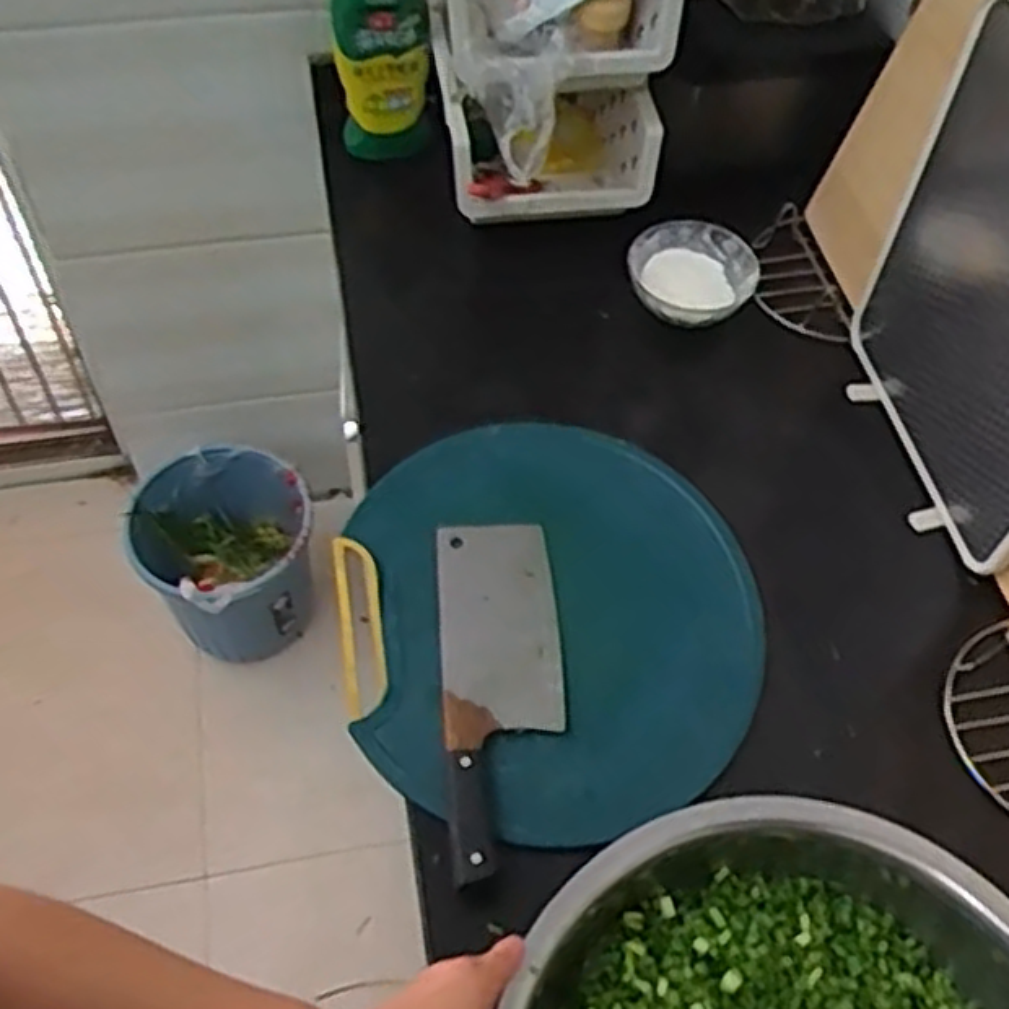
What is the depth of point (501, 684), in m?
0.758
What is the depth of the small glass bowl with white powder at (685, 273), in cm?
100.7
